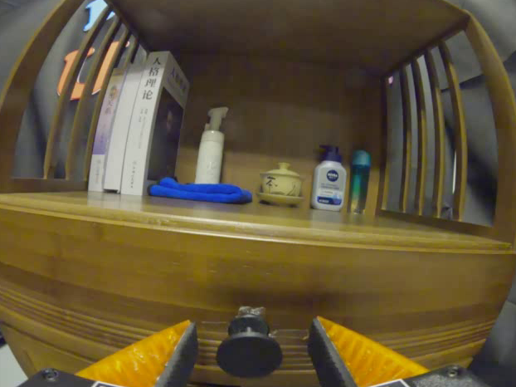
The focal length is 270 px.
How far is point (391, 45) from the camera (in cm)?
33.3
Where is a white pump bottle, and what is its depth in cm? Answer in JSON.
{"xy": [211, 148], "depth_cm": 45.7}
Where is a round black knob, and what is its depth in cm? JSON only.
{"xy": [248, 349], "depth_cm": 12.5}
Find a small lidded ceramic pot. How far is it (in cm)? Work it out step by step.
Location: (281, 183)
Opposite edges: (260, 182), (301, 185)
Apparent span = sqrt((301 - 260)^2 + (185 - 182)^2) = 41 px
Actual span: about 6.8 cm
Distance = focal length * actual span / apparent span = 270 * 6.8 / 41 = 44.8 cm
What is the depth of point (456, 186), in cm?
27.5
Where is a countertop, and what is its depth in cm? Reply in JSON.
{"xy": [297, 227], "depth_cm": 17.4}
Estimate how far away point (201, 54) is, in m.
0.47
